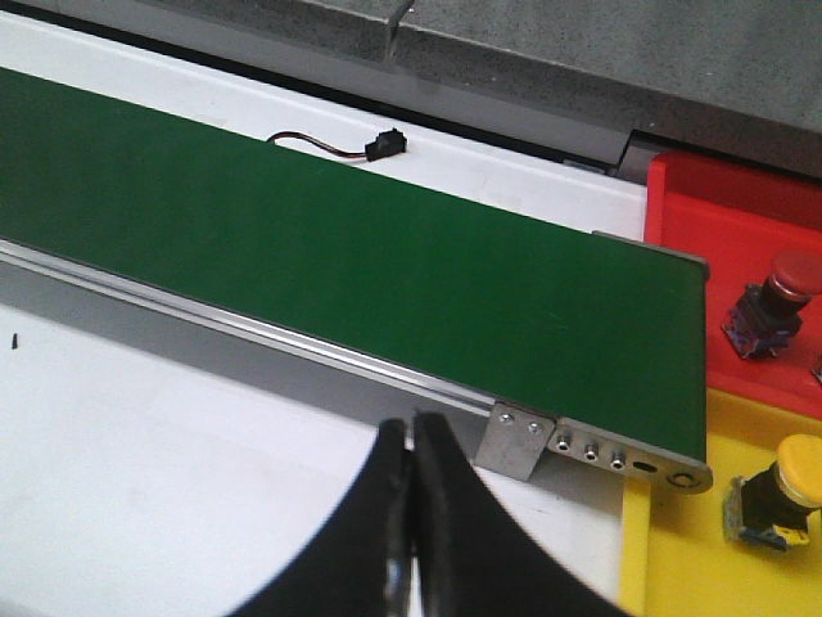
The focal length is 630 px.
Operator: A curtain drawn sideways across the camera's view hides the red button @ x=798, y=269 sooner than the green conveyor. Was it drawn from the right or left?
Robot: Right
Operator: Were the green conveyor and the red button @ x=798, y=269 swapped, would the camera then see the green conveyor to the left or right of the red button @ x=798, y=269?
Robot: Right
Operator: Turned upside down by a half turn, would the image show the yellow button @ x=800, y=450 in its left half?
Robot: Yes
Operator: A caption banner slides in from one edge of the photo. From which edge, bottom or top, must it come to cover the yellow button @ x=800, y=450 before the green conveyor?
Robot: Bottom
